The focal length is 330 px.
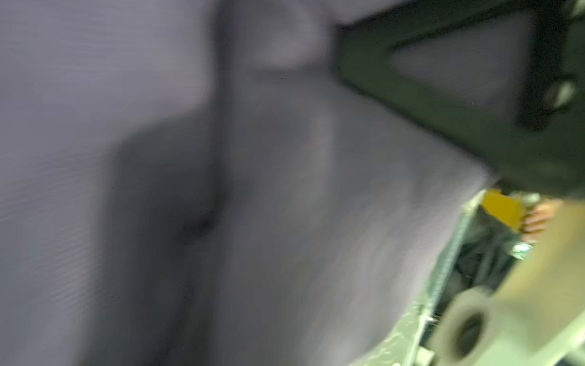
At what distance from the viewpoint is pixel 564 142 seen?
3.17 inches

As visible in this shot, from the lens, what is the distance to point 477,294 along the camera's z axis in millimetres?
121

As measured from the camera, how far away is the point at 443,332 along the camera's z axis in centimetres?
12.3

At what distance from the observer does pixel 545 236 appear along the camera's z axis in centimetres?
10.8
